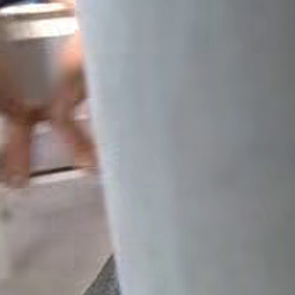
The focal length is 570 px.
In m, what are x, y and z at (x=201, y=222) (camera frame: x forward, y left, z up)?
(0.055, -0.005, -0.007)

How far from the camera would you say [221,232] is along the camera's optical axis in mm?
54

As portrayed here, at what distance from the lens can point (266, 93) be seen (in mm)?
47

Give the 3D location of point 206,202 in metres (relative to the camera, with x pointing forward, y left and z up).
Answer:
(0.054, -0.006, -0.005)

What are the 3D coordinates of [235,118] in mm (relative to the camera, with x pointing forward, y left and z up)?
(49, -8, 2)

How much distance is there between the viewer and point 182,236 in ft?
0.19

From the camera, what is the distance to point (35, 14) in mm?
976

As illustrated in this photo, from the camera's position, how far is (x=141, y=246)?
62mm

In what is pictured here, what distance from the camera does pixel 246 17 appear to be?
0.04 m

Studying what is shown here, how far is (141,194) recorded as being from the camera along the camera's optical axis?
0.06 metres

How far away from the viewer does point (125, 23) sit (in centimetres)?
5.2

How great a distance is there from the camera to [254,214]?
0.169 feet
